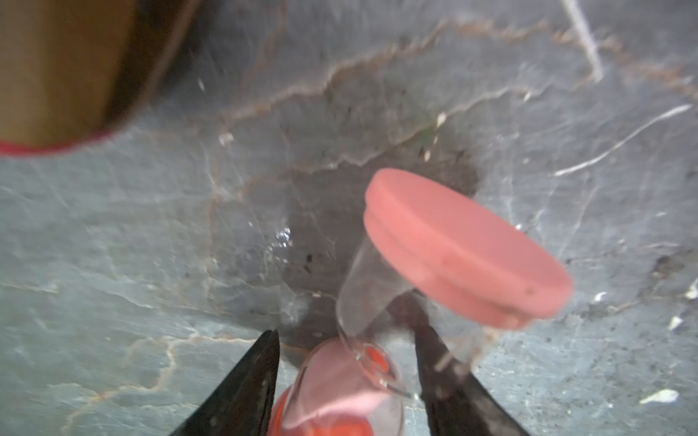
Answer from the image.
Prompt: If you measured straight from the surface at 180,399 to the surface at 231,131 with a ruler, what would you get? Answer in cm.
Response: about 13.0 cm

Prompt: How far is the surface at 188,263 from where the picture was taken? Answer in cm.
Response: about 9.0 cm

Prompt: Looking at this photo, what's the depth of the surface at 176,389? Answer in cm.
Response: about 11.9 cm

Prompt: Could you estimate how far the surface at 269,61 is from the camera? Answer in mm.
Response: about 64 mm

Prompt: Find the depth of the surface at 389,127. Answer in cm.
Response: about 6.8 cm

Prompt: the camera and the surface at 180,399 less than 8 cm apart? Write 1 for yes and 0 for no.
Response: 0

